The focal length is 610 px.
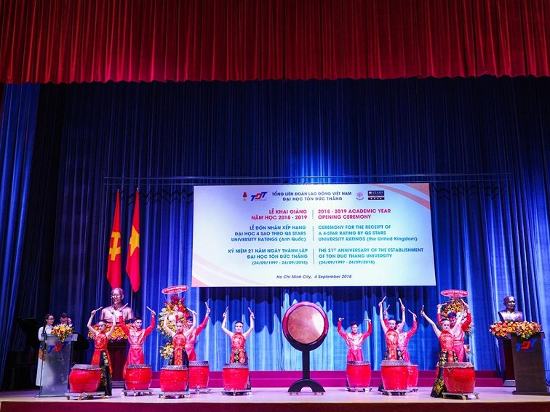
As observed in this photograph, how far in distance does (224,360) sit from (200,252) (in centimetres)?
172

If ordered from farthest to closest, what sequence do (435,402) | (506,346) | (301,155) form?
(301,155) → (506,346) → (435,402)

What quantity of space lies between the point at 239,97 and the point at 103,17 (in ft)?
11.9

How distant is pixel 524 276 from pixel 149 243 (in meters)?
5.97

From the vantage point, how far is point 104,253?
9.93 m

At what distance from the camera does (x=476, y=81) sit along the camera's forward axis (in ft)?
33.7

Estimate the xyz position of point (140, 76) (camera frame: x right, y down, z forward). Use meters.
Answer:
(-1.54, -1.49, 7.00)

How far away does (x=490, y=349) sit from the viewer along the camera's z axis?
30.2 ft

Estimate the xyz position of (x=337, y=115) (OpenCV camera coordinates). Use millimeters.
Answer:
(1064, -1537, 10262)

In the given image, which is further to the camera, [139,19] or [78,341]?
[78,341]

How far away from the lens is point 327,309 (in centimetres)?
962

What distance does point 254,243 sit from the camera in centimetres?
947

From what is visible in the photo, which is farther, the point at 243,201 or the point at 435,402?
the point at 243,201

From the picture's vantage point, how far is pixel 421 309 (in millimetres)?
9266

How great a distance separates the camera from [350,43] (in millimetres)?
7014

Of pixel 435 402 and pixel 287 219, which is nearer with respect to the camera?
pixel 435 402

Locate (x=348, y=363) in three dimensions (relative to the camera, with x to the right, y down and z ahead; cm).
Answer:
(97, 209, 806)

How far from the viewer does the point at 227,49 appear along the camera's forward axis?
23.1ft

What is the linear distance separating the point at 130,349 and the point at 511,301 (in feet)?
17.6

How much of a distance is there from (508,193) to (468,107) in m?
1.60

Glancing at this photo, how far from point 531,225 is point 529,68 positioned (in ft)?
11.4

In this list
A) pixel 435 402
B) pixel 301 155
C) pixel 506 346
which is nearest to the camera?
pixel 435 402

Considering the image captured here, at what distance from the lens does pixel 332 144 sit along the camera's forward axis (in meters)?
10.1
